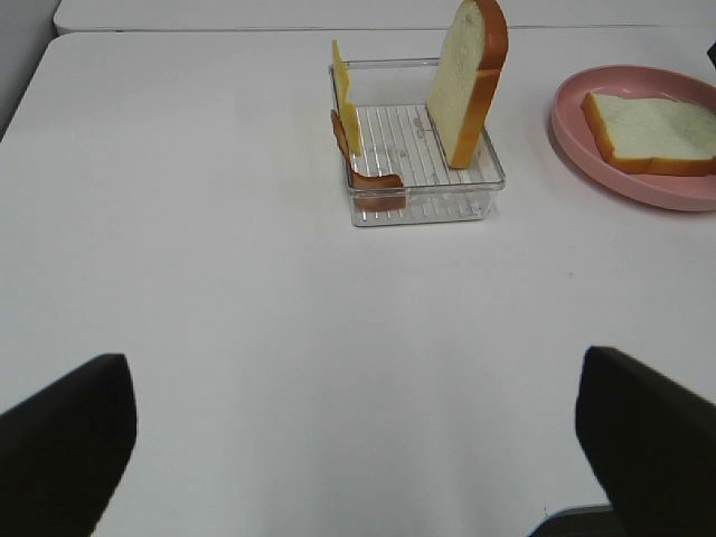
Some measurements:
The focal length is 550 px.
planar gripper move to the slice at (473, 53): Right by 11 cm, up by 6 cm
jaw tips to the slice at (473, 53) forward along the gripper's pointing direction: 39 cm
